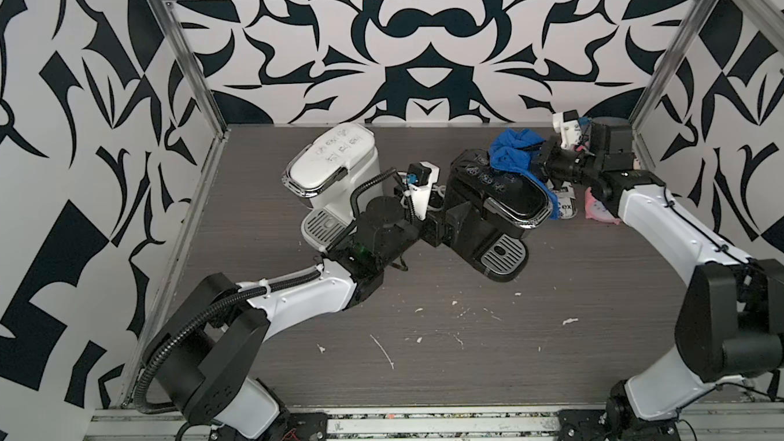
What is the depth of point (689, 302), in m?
0.491
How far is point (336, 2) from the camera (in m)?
0.975
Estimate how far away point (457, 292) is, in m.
0.920
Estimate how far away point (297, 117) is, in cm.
124.2
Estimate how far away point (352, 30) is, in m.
1.039
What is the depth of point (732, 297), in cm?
45.8
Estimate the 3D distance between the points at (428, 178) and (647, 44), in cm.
73.4
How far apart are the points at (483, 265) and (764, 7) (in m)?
0.715
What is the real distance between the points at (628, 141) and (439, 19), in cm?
52.4
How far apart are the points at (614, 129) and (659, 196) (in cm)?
12.7
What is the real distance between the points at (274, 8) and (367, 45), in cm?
22.6
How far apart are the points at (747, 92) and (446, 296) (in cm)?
72.5
